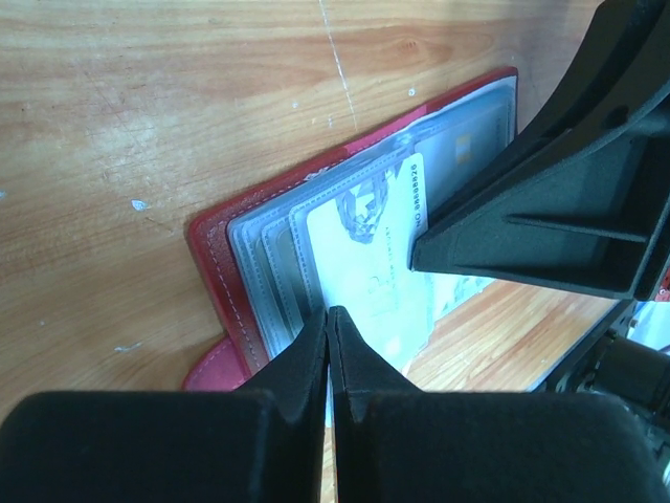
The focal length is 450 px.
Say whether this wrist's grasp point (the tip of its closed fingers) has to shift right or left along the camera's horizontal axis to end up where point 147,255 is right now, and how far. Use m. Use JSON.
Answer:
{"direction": "left", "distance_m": 0.047}

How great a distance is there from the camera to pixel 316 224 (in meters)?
0.143

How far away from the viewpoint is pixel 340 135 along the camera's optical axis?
149 millimetres

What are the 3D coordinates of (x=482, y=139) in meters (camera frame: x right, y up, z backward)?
(0.062, 0.047, -0.192)

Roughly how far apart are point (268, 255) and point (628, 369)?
42.8cm

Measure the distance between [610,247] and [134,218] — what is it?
0.168 meters

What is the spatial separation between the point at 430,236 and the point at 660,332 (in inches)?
28.61

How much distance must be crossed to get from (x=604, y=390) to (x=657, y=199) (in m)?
0.354

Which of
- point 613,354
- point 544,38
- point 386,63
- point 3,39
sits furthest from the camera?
point 613,354

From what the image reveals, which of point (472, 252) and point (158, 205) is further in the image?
point (472, 252)

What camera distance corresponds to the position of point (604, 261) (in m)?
0.175

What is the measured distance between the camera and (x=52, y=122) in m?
0.094

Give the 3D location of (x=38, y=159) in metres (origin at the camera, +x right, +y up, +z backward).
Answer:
(-0.063, 0.019, -0.095)

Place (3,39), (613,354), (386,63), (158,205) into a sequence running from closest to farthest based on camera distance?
(3,39)
(158,205)
(386,63)
(613,354)

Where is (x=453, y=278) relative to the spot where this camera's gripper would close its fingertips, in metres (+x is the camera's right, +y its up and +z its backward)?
(0.056, 0.008, -0.056)

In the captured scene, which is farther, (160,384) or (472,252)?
(472,252)

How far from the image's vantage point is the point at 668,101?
14.4cm

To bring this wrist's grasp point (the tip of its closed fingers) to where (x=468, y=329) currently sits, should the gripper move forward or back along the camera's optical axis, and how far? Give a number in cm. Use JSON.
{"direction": "forward", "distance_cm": 11.0}

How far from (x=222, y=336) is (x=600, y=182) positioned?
0.142 meters

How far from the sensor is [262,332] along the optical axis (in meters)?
0.145

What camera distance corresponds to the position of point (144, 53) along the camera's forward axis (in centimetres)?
10.2

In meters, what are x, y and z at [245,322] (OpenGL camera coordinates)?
(-0.028, -0.022, -0.141)

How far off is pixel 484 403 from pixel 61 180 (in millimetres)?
101

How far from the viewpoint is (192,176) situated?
0.391 feet

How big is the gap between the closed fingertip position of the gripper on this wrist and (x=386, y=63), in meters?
0.085

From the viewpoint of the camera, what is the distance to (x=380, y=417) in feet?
0.113
